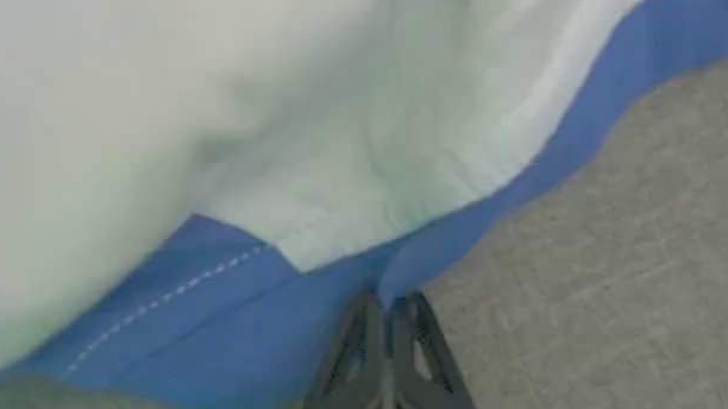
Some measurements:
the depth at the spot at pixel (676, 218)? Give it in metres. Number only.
0.121

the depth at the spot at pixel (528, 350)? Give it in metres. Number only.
0.112

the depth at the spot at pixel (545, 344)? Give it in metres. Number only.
0.113

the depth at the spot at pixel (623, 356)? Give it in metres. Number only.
0.117

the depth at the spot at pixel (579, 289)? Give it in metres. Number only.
0.116

